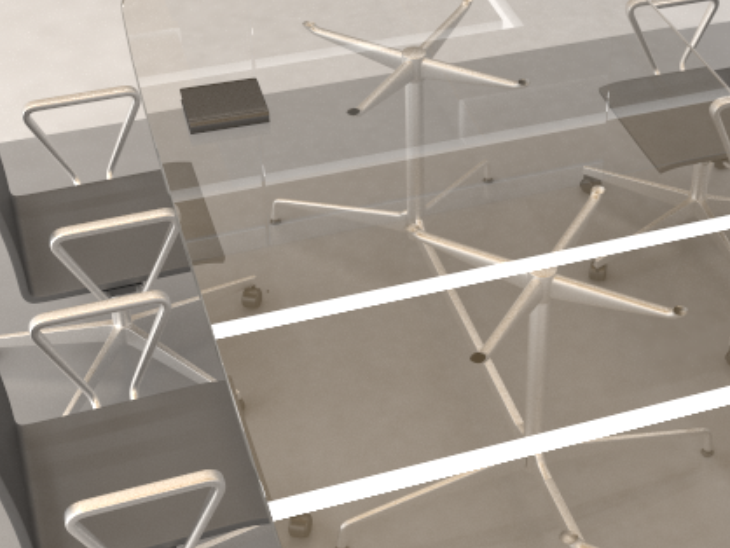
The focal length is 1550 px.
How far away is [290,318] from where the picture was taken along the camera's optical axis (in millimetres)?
3100

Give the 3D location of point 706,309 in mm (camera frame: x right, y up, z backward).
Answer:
(684, -74, -3069)

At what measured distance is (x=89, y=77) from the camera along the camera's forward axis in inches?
204

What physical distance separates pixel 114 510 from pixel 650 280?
3.77ft

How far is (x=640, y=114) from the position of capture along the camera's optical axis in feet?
11.9

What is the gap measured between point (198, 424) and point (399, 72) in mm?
1034

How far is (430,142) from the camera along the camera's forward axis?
3560mm

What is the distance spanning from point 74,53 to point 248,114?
187cm

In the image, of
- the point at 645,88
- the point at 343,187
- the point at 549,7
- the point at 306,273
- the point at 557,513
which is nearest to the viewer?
the point at 557,513

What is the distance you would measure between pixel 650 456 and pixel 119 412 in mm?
1166

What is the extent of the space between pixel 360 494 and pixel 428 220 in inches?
31.0

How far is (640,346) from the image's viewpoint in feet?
9.82

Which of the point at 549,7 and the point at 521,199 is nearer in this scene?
the point at 521,199

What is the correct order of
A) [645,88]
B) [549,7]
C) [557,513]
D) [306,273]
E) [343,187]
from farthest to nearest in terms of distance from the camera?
[549,7] → [645,88] → [343,187] → [306,273] → [557,513]

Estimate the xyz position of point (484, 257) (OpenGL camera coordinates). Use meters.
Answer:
(0.25, 0.03, -3.22)

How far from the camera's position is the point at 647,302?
309 cm

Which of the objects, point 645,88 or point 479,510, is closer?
point 479,510

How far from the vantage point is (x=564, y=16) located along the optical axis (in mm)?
3992

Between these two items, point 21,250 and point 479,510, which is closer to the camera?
point 479,510

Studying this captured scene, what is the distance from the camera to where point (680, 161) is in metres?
3.47

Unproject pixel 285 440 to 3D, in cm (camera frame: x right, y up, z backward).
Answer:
(-14, -30, -284)

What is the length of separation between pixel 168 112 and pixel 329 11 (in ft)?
1.94

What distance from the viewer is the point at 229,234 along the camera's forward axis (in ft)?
10.9
